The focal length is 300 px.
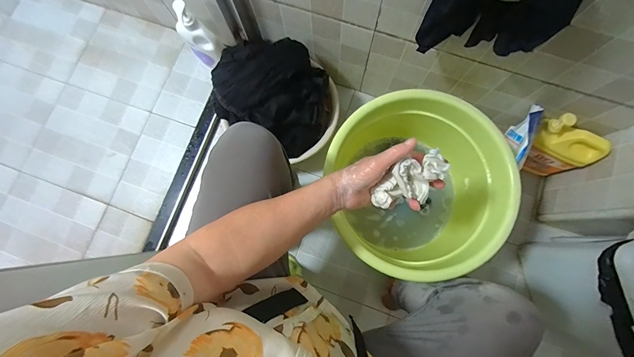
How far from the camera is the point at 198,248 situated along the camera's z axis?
1.120ft

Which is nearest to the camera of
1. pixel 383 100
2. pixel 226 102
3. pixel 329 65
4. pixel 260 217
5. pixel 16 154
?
pixel 260 217

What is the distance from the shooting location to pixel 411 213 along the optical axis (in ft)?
2.395

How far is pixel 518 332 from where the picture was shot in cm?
39.6

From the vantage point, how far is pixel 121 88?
90.6 cm

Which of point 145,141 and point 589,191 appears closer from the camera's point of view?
point 589,191

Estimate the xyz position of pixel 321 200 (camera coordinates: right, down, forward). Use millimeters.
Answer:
(6, 30, 403)

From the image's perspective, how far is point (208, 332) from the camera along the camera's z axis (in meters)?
0.271

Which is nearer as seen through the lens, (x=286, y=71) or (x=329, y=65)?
(x=286, y=71)

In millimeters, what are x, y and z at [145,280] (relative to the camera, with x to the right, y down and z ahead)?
(-157, 93, 271)

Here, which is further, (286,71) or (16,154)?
(16,154)

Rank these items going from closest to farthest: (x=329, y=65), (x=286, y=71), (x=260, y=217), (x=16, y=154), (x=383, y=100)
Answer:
(x=260, y=217) → (x=383, y=100) → (x=286, y=71) → (x=329, y=65) → (x=16, y=154)

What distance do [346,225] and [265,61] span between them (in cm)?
39.7

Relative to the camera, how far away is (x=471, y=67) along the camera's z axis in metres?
0.654

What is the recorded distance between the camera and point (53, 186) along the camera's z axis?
889mm

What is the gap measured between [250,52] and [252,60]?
20 mm

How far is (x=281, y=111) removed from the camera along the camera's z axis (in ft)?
2.294

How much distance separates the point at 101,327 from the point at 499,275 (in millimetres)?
921

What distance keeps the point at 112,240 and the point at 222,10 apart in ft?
2.252

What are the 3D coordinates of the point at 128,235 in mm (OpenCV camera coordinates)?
(-530, 159, 835)

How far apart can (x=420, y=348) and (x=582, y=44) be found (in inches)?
22.52

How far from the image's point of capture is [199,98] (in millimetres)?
919

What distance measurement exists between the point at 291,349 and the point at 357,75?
29.06 inches
